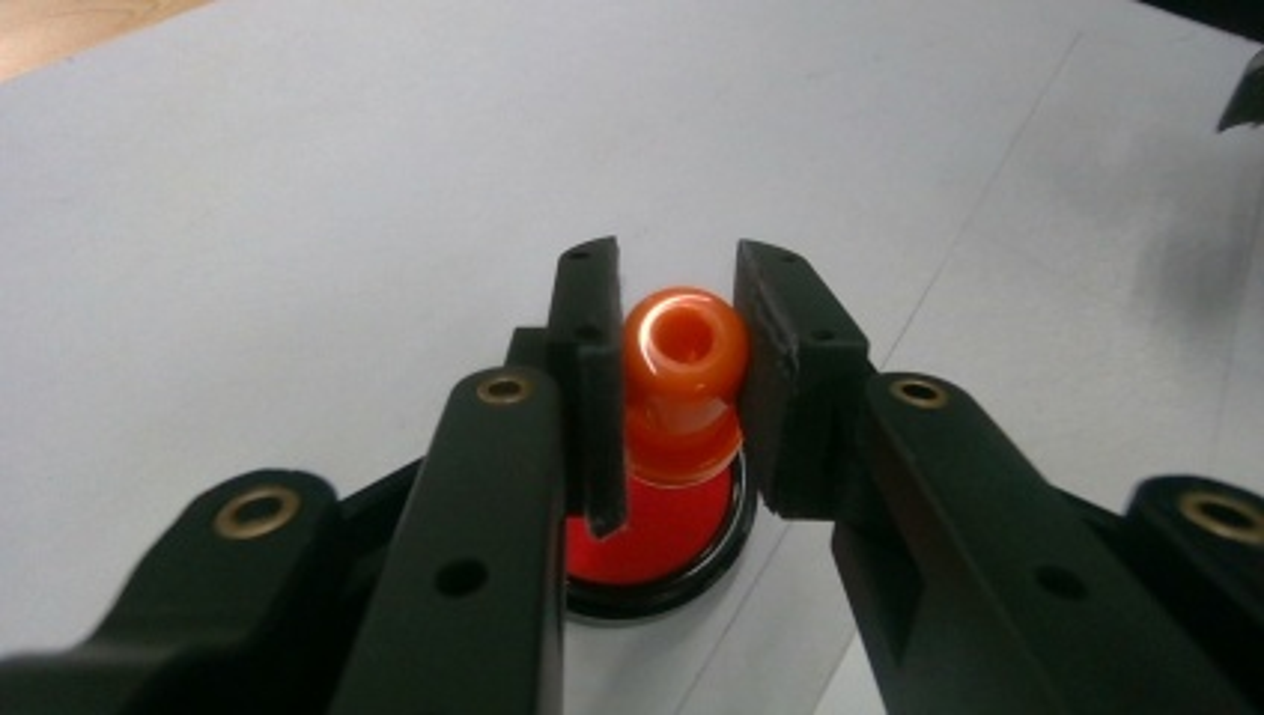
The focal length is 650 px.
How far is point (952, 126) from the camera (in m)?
0.268
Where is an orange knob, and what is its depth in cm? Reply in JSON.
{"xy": [681, 329], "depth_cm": 10.3}
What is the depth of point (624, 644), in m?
0.142
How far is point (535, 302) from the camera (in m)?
0.193
